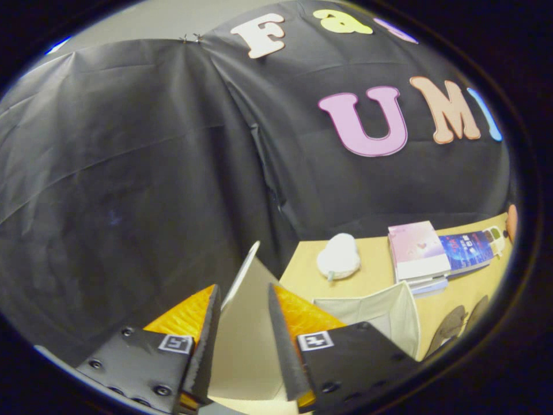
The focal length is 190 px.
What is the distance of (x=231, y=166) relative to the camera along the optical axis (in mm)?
661

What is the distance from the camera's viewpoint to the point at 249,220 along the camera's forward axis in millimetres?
724

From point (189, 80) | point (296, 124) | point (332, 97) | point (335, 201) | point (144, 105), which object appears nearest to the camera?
point (144, 105)

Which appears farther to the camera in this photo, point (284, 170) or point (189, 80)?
point (284, 170)

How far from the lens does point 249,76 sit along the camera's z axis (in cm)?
63.4

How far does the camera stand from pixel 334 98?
1.935 feet

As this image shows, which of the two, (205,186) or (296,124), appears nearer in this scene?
(205,186)

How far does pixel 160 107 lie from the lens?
401mm

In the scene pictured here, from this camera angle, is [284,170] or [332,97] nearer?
[332,97]

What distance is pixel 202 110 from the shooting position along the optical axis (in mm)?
537

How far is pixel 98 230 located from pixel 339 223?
0.904 m

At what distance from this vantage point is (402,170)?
62.5 centimetres

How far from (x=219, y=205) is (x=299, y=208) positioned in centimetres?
43.2

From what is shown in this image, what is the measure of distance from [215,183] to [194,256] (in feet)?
0.888

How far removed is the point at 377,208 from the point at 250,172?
56.8 cm

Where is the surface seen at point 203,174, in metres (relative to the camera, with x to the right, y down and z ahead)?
(-0.218, -0.117, 0.531)

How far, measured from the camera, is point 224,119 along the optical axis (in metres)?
0.641

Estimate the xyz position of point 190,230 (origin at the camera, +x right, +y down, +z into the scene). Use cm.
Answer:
(-24.0, 7.3, 48.8)

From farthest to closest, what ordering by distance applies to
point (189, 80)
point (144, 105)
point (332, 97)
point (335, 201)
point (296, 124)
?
point (335, 201)
point (296, 124)
point (332, 97)
point (189, 80)
point (144, 105)

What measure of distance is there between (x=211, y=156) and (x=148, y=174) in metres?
0.226

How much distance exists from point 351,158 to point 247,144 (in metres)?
0.424

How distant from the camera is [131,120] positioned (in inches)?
13.15

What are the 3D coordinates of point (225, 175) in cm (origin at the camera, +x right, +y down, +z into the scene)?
(-17.4, -12.9, 62.9)
